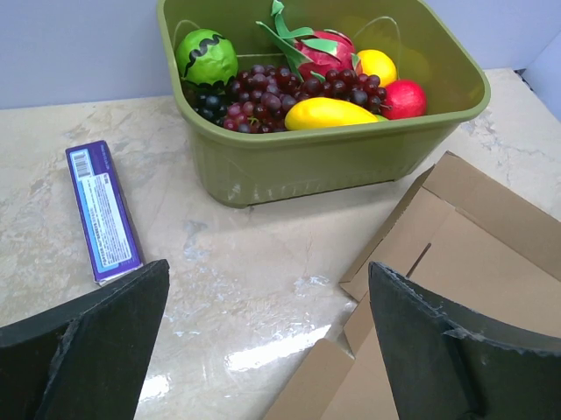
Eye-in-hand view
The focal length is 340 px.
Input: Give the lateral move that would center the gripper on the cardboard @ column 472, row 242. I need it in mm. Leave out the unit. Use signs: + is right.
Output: +253
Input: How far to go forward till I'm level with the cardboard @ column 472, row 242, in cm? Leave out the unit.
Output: 18
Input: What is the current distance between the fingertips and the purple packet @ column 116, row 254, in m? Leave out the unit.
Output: 0.28
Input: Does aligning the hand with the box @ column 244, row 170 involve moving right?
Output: Nope
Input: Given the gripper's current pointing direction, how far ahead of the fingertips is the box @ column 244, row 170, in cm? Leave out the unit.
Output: 20
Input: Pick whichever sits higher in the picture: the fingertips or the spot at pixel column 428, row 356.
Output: The fingertips
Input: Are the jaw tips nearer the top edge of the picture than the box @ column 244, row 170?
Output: Nope
